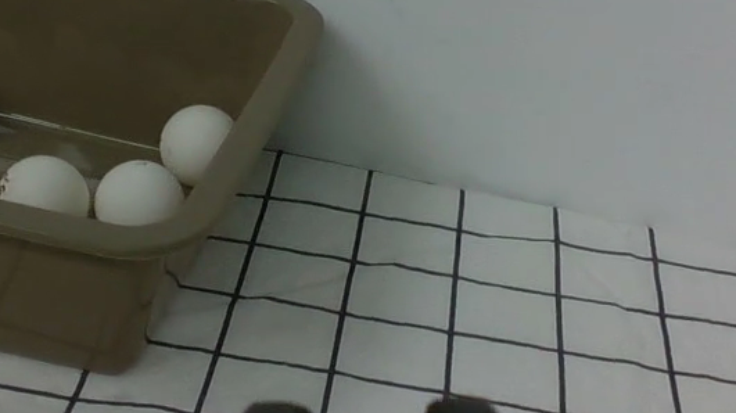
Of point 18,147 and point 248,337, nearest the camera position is point 248,337.
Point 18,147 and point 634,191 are 0.311 meters apart.
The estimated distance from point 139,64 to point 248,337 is 0.171 meters.
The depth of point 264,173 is 0.640 meters.
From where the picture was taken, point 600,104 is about 0.617 meters away.
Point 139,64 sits 0.628 meters from the camera.
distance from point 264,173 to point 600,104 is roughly 0.172 meters
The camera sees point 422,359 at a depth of 0.537 meters.
